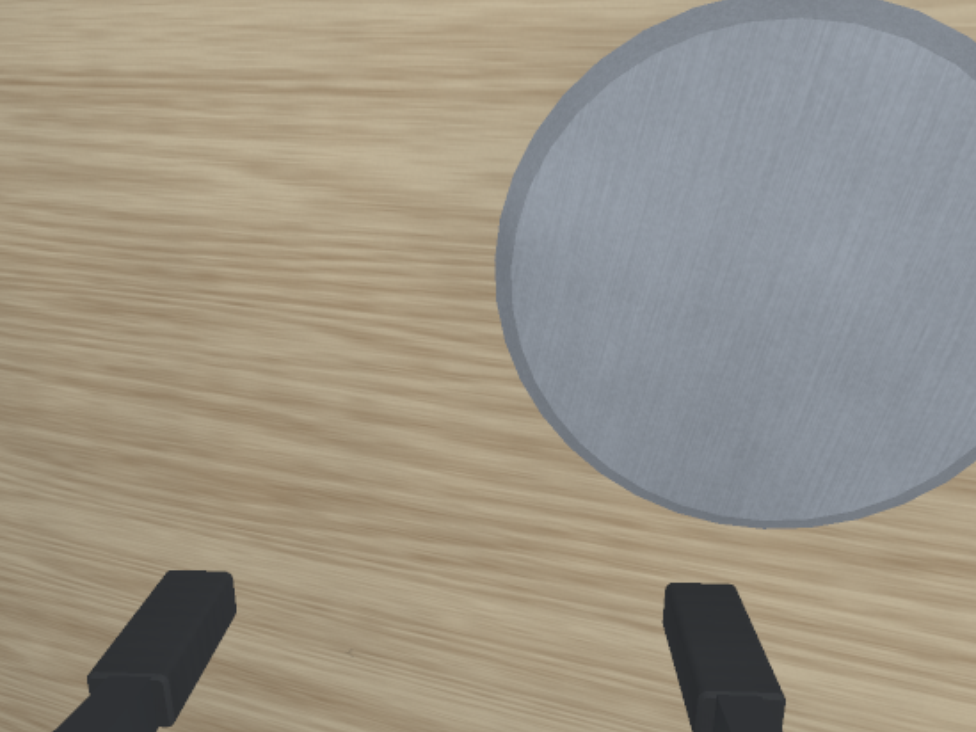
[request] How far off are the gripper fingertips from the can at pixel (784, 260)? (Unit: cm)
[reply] Approx. 7.0 cm.
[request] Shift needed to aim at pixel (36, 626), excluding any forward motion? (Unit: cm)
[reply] 14.8 cm to the left, 9.6 cm down.
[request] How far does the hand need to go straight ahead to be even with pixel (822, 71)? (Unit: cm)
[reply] Approx. 1.6 cm.
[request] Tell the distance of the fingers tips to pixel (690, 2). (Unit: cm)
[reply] Approx. 11.0 cm.
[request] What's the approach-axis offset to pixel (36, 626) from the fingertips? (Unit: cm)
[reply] Approx. 10.8 cm.
